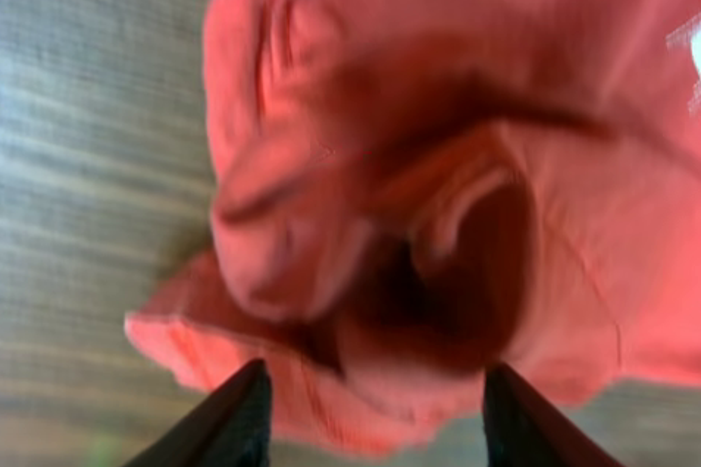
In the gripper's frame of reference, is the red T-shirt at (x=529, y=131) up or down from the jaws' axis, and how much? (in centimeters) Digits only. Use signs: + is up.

3.8

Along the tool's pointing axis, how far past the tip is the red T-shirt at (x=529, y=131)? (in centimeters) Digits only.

4.8

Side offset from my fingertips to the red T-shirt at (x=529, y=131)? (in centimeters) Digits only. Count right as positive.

3.9

